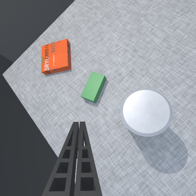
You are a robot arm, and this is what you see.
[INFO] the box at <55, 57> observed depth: 38 centimeters
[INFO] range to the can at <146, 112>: 19 centimeters
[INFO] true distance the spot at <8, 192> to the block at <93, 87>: 135 centimeters
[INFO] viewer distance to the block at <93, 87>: 32 centimeters
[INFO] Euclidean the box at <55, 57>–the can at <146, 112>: 29 centimeters
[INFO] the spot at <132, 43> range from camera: 36 centimeters
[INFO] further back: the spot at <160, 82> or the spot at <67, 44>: the spot at <67, 44>
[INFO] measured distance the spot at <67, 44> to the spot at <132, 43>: 17 centimeters
